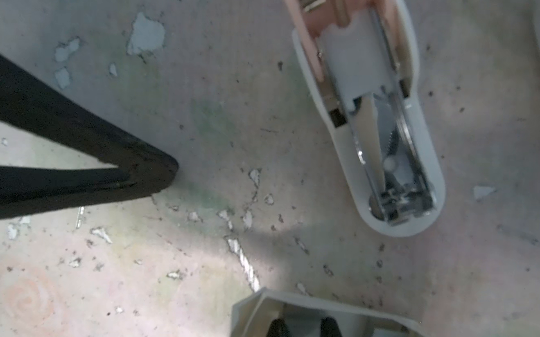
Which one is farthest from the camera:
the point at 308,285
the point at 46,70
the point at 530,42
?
the point at 46,70

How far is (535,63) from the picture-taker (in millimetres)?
74

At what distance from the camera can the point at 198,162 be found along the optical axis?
0.363 ft

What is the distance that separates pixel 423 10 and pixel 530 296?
0.094m

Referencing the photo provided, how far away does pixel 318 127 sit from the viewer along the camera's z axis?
3.74 inches

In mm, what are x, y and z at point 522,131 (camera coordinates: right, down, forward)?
(78, -11, 77)

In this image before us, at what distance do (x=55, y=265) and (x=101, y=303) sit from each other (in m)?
0.028

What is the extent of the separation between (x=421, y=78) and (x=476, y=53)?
0.055ft

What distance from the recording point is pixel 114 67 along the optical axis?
11.6 centimetres

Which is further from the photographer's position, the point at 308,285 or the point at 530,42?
the point at 308,285

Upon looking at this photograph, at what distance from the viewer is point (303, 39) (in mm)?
68

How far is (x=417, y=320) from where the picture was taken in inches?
3.68

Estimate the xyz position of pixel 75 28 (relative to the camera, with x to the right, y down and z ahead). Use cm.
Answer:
(-7.4, -5.1, 11.8)

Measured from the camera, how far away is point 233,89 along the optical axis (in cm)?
10.2

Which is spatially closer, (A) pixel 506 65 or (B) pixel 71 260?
(A) pixel 506 65

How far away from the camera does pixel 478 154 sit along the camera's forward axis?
8.1cm

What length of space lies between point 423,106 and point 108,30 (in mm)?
118

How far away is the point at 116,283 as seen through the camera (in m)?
0.131

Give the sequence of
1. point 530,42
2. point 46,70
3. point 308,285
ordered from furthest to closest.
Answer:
point 46,70 → point 308,285 → point 530,42

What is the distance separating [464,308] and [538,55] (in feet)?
0.260

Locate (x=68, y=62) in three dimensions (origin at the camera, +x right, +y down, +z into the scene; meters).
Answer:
(-0.079, -0.039, 0.122)

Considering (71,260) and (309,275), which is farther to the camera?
(71,260)

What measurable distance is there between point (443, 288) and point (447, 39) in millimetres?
77
